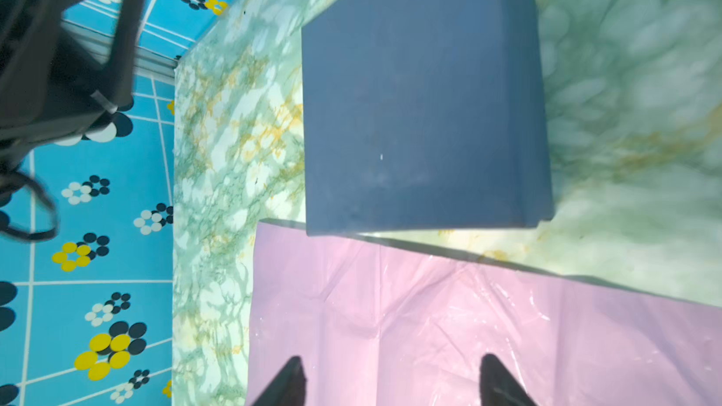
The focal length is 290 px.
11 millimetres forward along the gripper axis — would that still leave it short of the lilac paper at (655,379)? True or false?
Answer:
true
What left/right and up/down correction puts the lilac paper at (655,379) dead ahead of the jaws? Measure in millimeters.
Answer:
right by 125 millimetres, down by 44 millimetres
